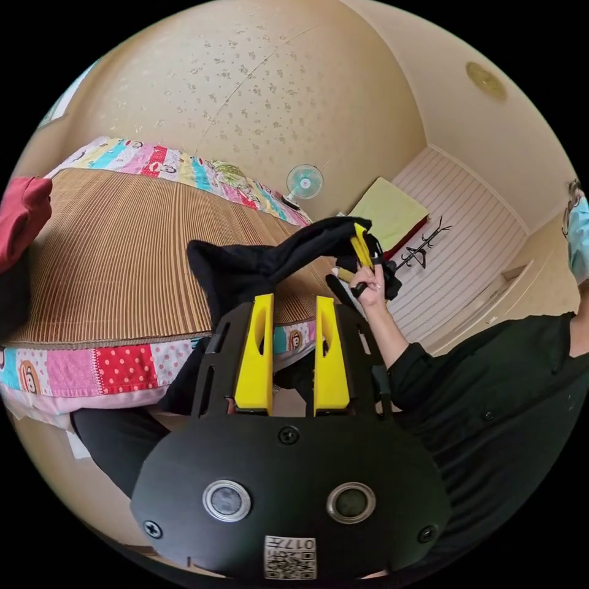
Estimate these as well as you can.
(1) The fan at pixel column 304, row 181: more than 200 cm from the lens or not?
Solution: no
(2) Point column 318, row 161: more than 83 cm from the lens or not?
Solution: yes
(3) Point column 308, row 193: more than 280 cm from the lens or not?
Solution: no
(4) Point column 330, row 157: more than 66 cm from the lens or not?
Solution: yes
